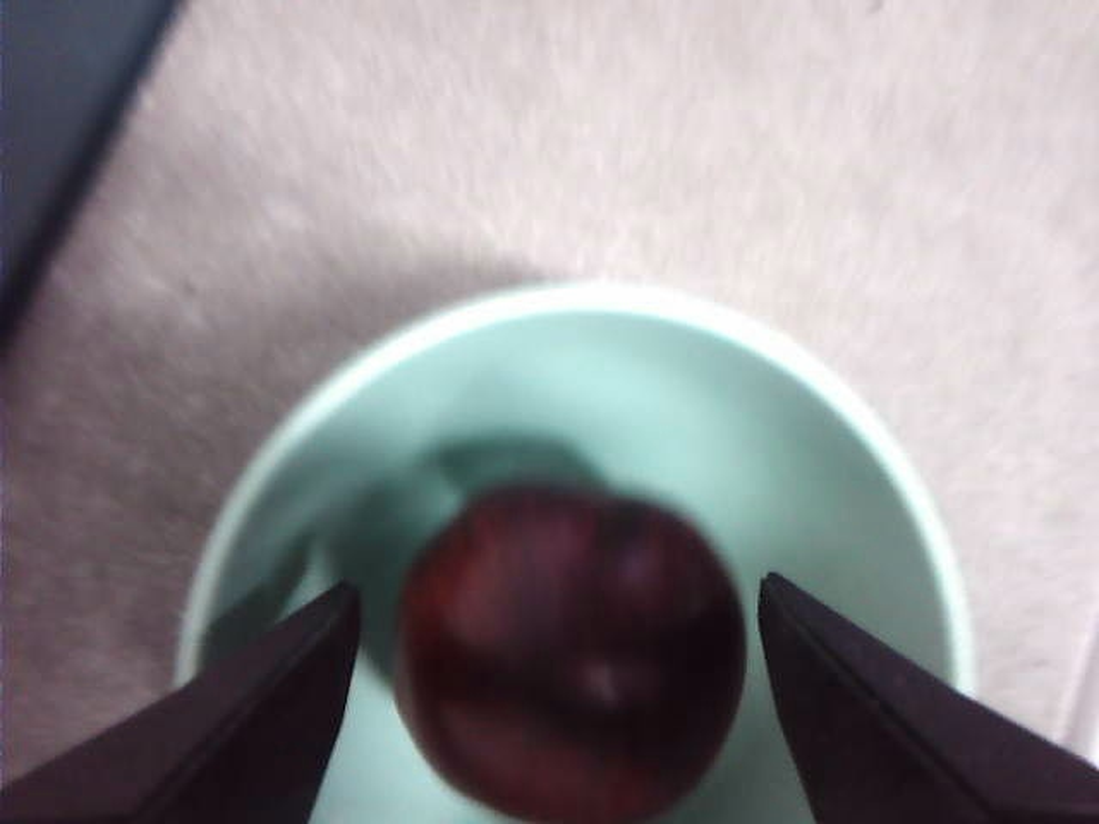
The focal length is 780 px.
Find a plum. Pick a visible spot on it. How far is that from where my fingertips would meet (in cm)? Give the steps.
Where the fingertips would meet: pixel (568, 600), depth ≈ 12.3 cm
Plum: pixel (576, 644), depth ≈ 11.7 cm
Forward = object depth - fingertip depth = 11.7 - 12.3 = -0.6 cm
Right of the fingertips ≈ 0.1 cm
Down from the fingertips ≈ 0.5 cm
Straight-line distance = sqrt(forward^2 + right^2 + down^2) = sqrt((-0.6)^2 + 0.1^2 + 0.5^2) = 0.8 cm
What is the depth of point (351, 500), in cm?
15.2
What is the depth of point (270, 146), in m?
0.18
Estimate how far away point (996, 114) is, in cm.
20.2
